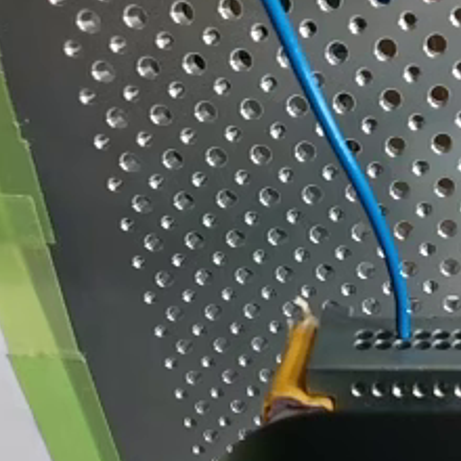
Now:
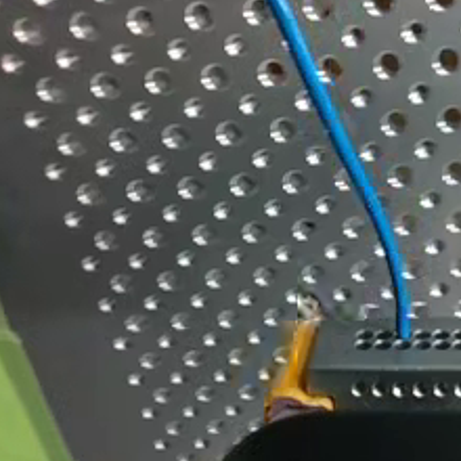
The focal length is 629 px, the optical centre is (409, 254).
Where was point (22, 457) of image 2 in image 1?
[81, 458]
